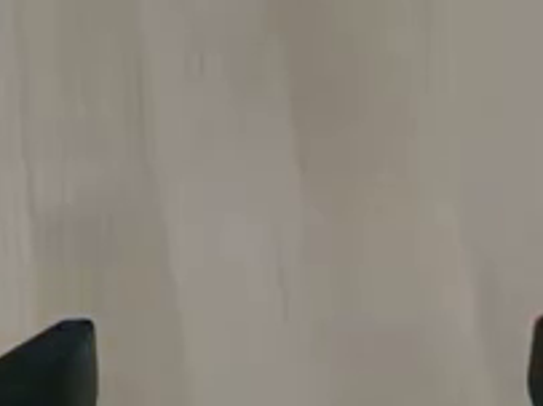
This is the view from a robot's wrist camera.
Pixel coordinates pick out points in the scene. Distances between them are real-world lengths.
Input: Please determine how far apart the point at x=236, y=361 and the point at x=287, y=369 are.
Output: That's roughly 0.016 m.
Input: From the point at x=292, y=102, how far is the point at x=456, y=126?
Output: Somewhere around 0.053 m.
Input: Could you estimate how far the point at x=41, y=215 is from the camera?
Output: It's roughly 0.292 m from the lens.
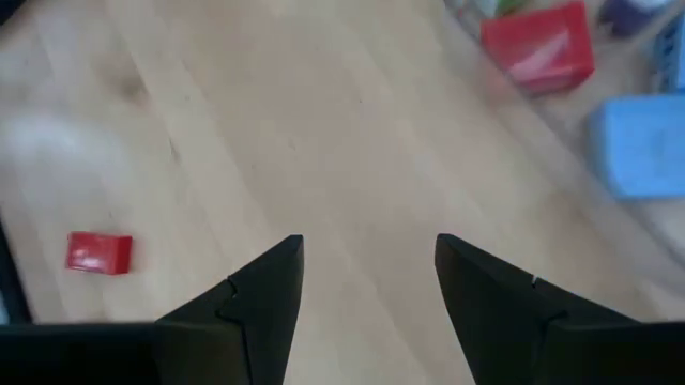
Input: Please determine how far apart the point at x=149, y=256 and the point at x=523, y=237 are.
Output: That's roughly 0.305 m.
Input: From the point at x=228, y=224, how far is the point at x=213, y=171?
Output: Somewhere around 0.048 m.
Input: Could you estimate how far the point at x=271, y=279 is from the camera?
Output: It's roughly 0.074 m from the lens.
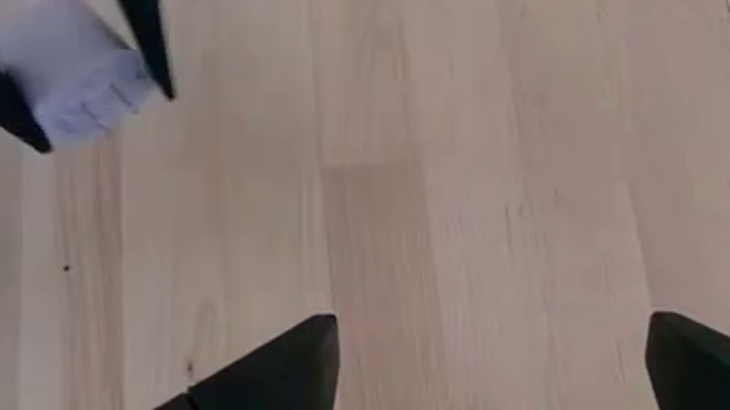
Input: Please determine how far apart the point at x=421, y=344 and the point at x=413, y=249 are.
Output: That's roughly 0.042 m.
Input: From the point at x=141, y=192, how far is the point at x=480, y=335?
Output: Somewhere around 0.167 m.
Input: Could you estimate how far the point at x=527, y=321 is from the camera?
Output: It's roughly 0.260 m from the lens.
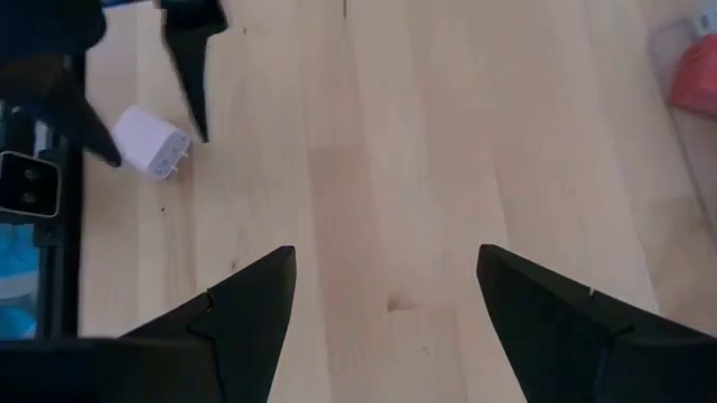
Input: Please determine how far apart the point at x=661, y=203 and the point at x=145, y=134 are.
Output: That's roughly 0.378 m.
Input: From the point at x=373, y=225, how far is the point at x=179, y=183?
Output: Somewhere around 0.156 m.
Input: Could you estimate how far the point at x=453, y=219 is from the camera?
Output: It's roughly 0.267 m from the lens.
